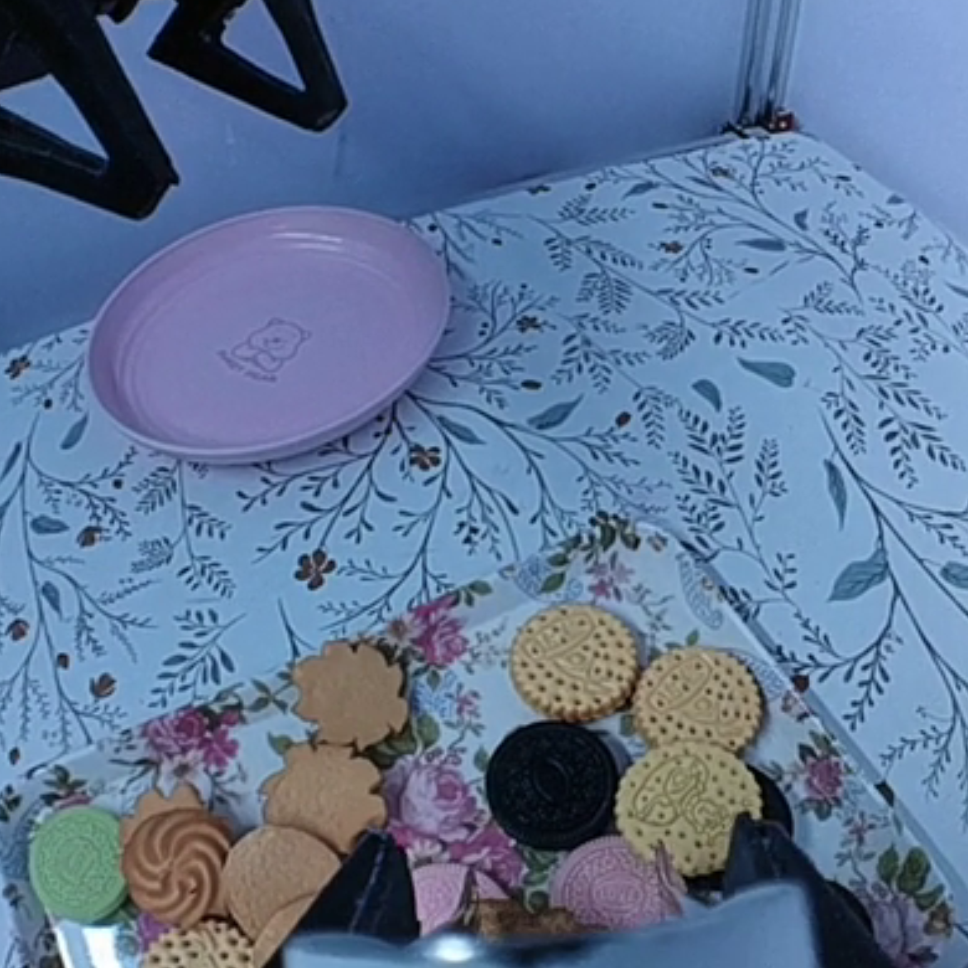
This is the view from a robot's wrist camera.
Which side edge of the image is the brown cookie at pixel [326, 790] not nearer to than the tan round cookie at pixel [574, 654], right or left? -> Right
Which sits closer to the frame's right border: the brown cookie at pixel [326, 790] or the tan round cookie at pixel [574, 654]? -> The tan round cookie
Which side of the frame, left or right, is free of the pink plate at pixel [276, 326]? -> Right
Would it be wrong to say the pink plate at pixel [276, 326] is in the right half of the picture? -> Yes
